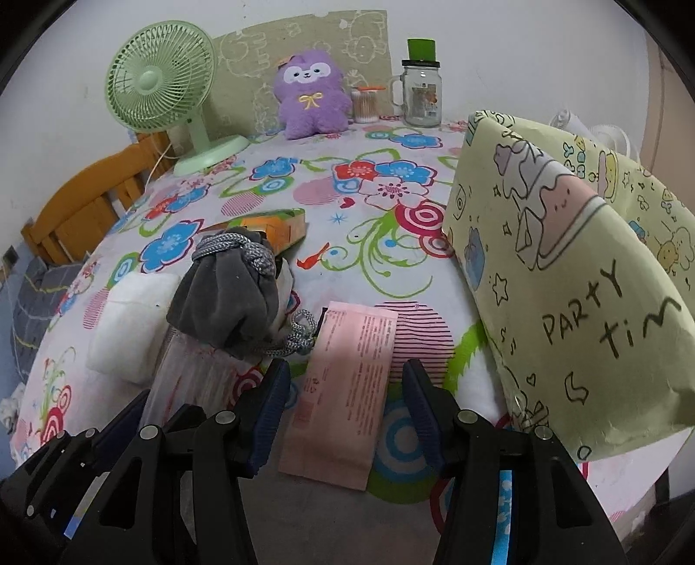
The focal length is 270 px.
How far back from the lens is the flat pink packet seen at <347, 386>? [millimeters] ~121mm.
How far back from the lens is pixel <500, 179>? [millimeters] ~90mm.
How far back from the lens is the grey pouch seen at <226, 291>? [millimeters] ~100mm.
